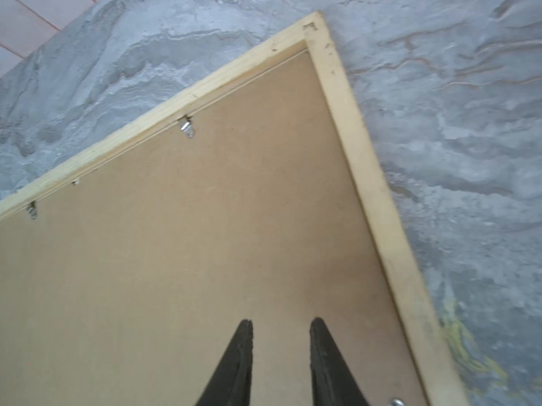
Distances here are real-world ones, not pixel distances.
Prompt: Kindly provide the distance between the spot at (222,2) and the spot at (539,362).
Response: ~29.6 centimeters.

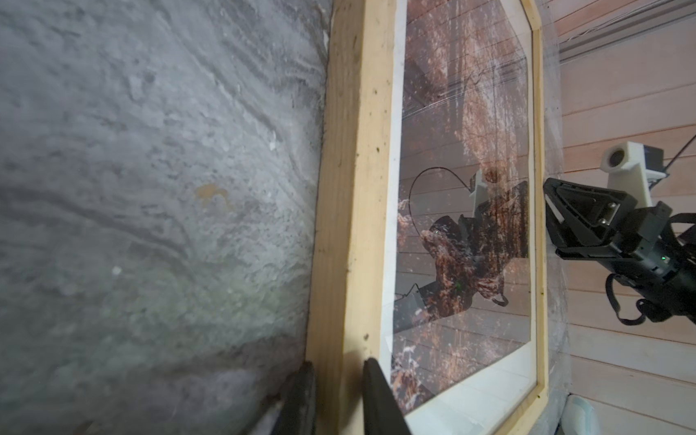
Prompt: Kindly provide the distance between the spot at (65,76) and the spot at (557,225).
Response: ~43.7 centimeters.

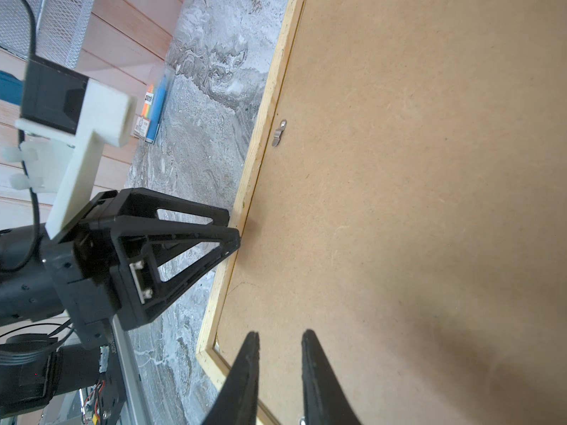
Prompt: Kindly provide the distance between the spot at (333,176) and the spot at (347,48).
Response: ~9.6 centimeters.

